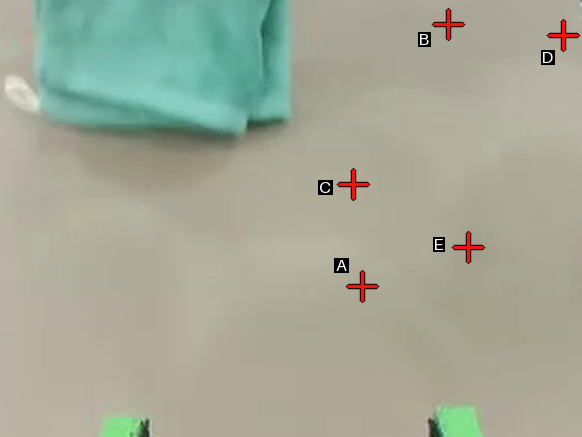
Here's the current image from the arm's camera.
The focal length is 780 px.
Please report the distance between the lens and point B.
68.4 cm.
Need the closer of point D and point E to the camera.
Point E.
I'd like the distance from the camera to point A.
50.4 cm.
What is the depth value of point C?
56.1 cm.
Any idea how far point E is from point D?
27.5 cm.
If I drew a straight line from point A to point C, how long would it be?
8.8 cm.
